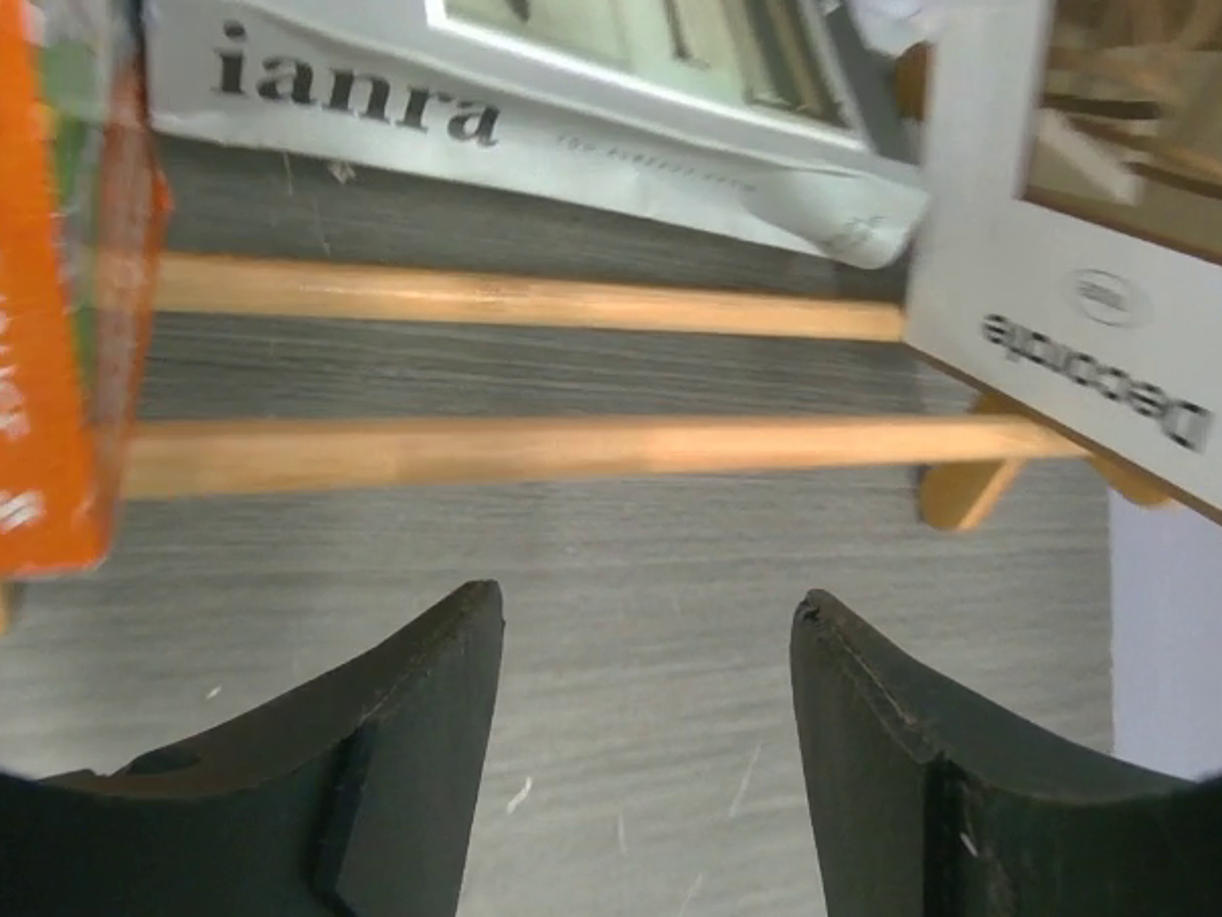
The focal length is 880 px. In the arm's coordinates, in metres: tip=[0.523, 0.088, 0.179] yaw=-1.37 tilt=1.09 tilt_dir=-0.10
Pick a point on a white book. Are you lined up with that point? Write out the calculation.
White book: pixel (1220, 258)
Going straight down, the gripper lands at: (415, 609)
Gap right in the image: about 0.159 m
Gap up in the image: about 0.087 m
Image right, in the arm's axes = (cos(yaw), sin(yaw)) = (cos(-1.37), sin(-1.37)) = (0.199, -0.980)
Image up, in the arm's axes = (-sin(yaw), cos(yaw)) = (0.980, 0.199)
Move = gap right * image right + gap up * image up = 0.159 * (0.199, -0.980) + 0.087 * (0.980, 0.199) = (0.117, -0.139) m
Target = tip + move = (0.523, 0.088) + (0.117, -0.139) = (0.640, -0.051) m
Length of the move = sqrt(0.117^2 + (-0.139)^2) = 0.182 m
Lined up (within 0.02 m)? 0.182 >= 0.02, so no
